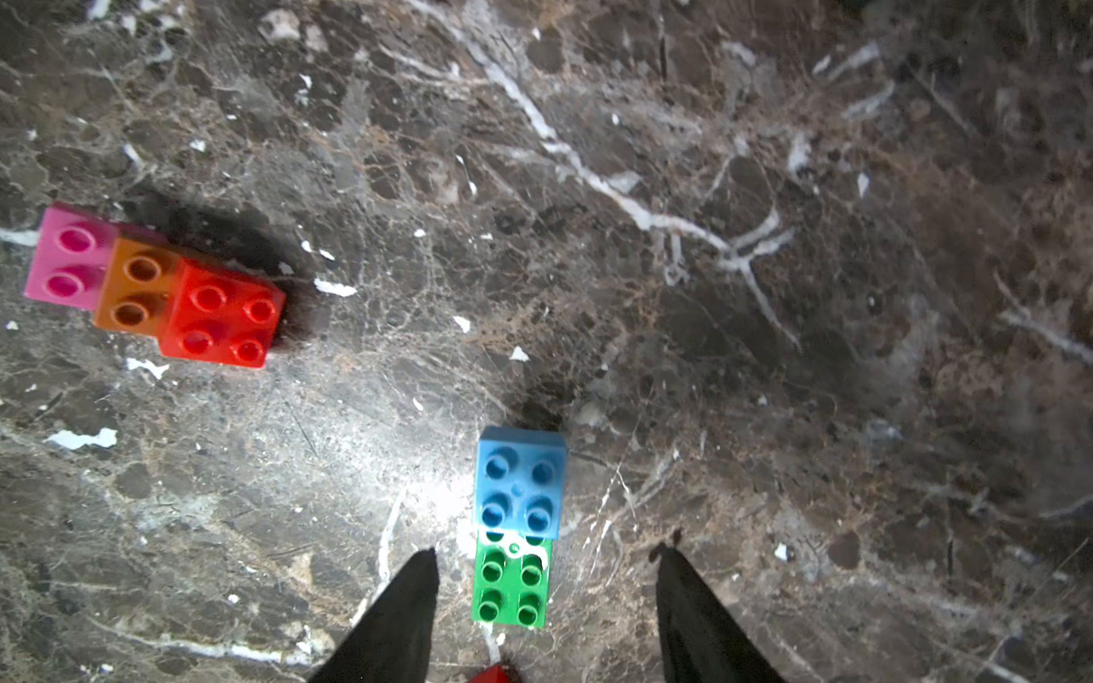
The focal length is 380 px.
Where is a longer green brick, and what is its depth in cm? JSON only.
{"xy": [512, 585], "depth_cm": 15.6}
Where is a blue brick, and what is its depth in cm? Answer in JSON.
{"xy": [521, 481], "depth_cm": 13.6}
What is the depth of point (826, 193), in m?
0.167
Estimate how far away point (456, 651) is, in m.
0.184
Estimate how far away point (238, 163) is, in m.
0.166
